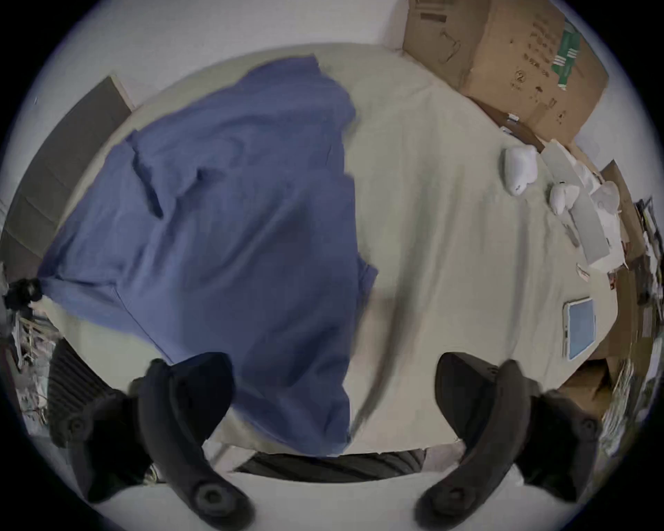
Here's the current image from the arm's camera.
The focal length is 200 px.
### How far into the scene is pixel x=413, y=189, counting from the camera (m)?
~0.150 metres

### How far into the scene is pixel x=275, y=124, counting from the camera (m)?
~0.234 metres

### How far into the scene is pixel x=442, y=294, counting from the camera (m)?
~0.130 metres

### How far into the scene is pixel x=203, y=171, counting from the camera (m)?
~0.215 metres

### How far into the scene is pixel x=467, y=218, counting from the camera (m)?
~0.142 metres

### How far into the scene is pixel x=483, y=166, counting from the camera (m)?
~0.171 metres

